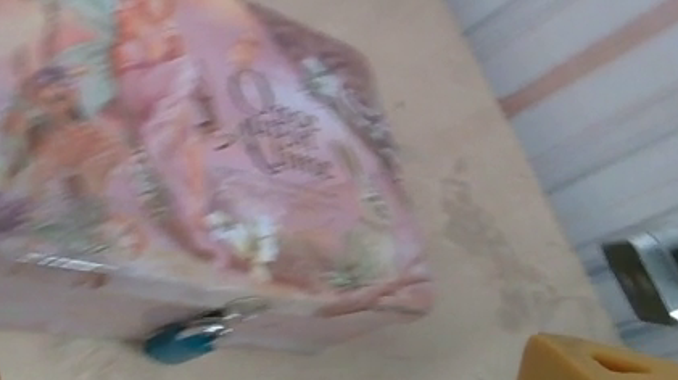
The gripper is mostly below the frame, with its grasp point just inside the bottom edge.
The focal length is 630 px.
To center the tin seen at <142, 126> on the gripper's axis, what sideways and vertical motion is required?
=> You'd move 50 mm to the left and 40 mm down.
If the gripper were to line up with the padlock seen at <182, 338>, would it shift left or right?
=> Pretty sure it's left.
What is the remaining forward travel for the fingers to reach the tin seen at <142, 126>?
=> 174 mm along the approach axis.
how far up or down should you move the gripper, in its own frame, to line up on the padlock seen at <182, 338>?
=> You'd move 134 mm down.
